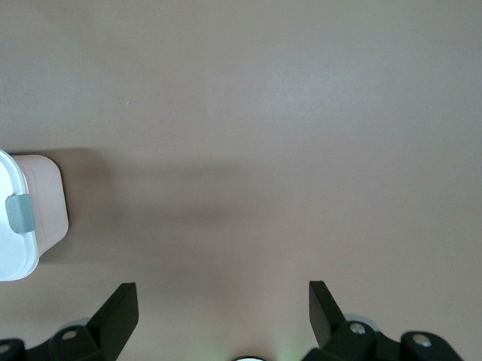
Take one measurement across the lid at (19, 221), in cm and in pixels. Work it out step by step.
Actual size: about 19.7 cm
Endpoints: (19, 167), (19, 278)
Size in pixels = 278 - 167 = 111 px
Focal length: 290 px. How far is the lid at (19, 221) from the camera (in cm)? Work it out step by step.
Depth = focal length * actual size / size in pixels = 290 * 19.7 / 111 = 51.5 cm
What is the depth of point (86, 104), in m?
0.59
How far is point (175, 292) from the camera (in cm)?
66.8
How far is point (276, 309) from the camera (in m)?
0.66
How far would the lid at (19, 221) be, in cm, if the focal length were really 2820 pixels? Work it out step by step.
Depth = focal length * actual size / size in pixels = 2820 * 19.7 / 111 = 500.5 cm
